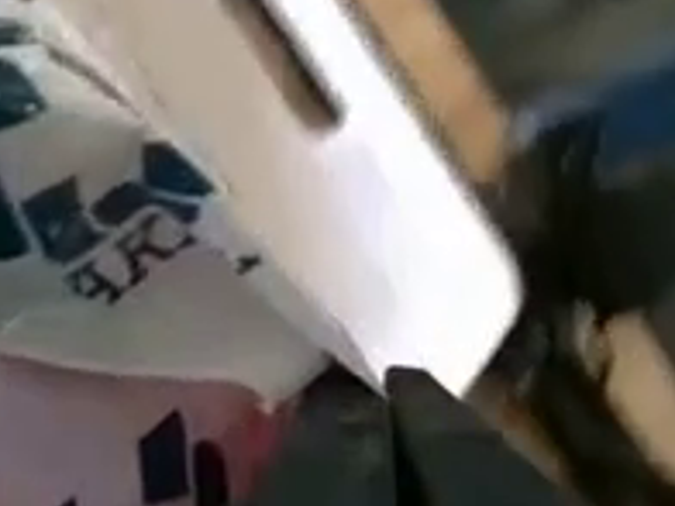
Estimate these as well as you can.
* **the point at (383, 218) range from camera:** 19.7 in
* **the point at (504, 70) range from camera:** 93.6 in
* **the point at (125, 246) range from camera:** 3.7 in
* **the point at (56, 421) range from camera:** 3.9 in
* **the point at (49, 308) range from camera:** 3.7 in
* **the point at (380, 314) range from camera:** 20.6 in
